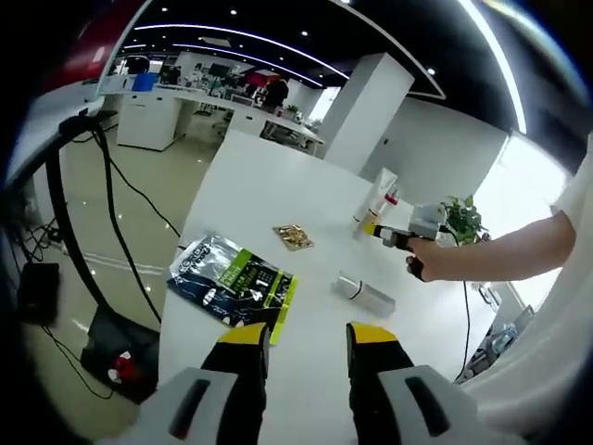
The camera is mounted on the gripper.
Q: Compute the depth of the white table at (x=278, y=195) in camera coordinates. Measure in millimeters. Answer in JSON.
A: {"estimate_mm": 482}
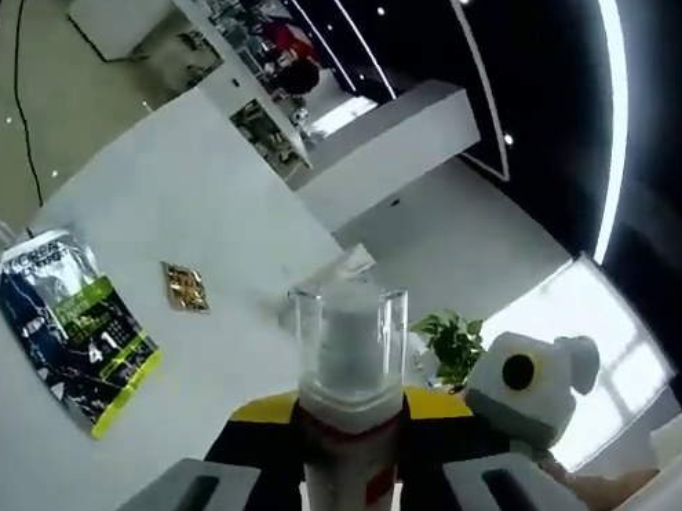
Q: Compute the depth of the small gold packet at (x=185, y=287) in camera coordinates. Measure in millimeters. Answer in JSON.
A: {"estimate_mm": 315}
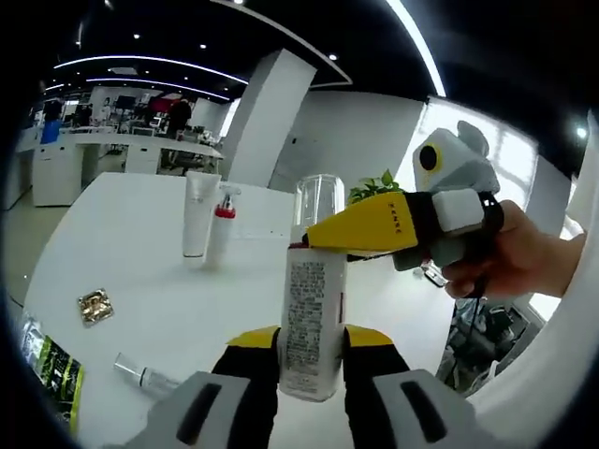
Q: Compute the depth of the spot at pixel (x=241, y=134) in camera coordinates. Measure in millimeters. Answer in JSON.
A: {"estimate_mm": 2275}
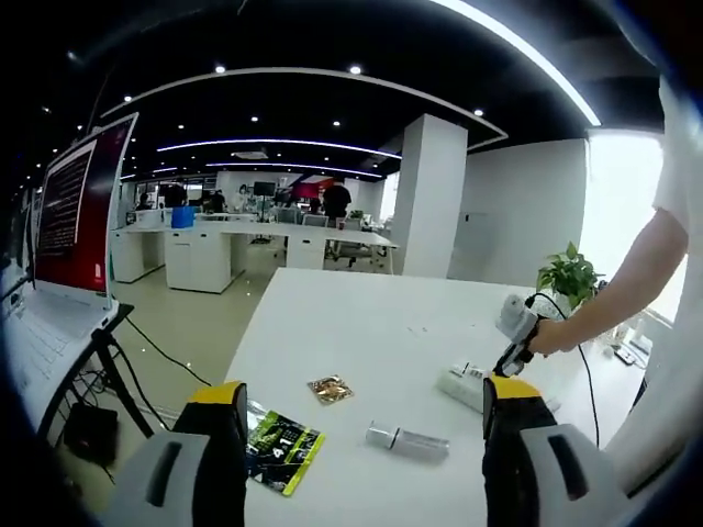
Q: Compute the depth of the small tube at (x=406, y=441) in camera coordinates. Measure in millimeters. Answer in JSON.
A: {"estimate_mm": 259}
